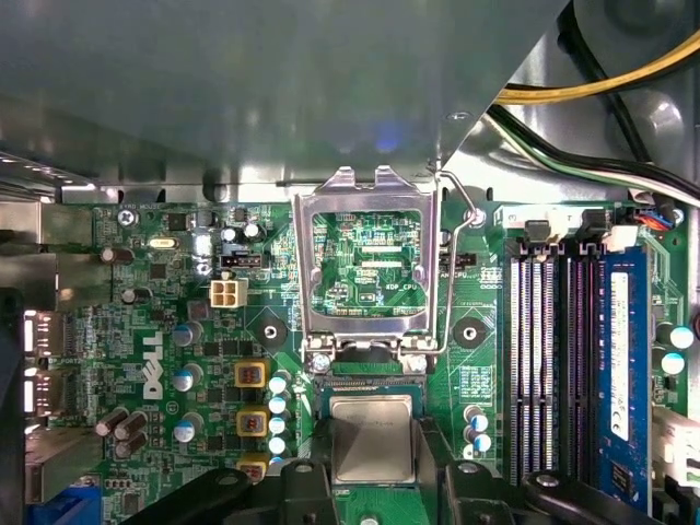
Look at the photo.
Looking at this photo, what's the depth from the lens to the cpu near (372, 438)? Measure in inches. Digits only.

6.3

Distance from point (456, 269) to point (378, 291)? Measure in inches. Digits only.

1.2

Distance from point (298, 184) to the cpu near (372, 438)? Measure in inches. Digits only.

4.0

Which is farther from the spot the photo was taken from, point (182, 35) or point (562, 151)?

point (562, 151)

